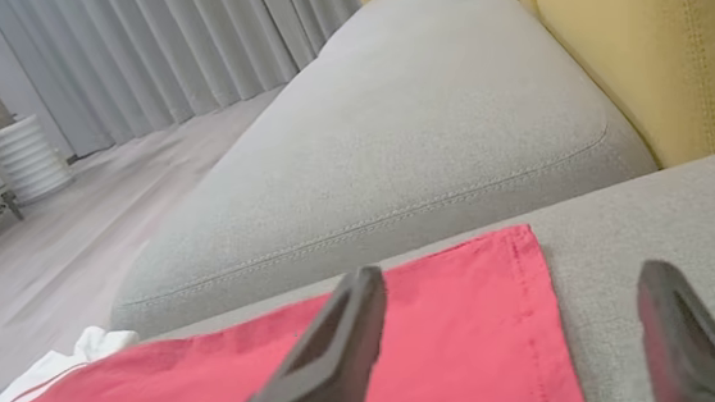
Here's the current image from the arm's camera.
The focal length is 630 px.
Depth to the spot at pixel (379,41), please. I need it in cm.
~130.2 cm
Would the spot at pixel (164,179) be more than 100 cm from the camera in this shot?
yep
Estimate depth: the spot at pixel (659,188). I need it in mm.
~335 mm
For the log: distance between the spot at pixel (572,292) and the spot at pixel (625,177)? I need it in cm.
~31.4 cm
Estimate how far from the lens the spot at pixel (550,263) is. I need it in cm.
~30.4 cm
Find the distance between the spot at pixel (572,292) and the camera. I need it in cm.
~26.9 cm
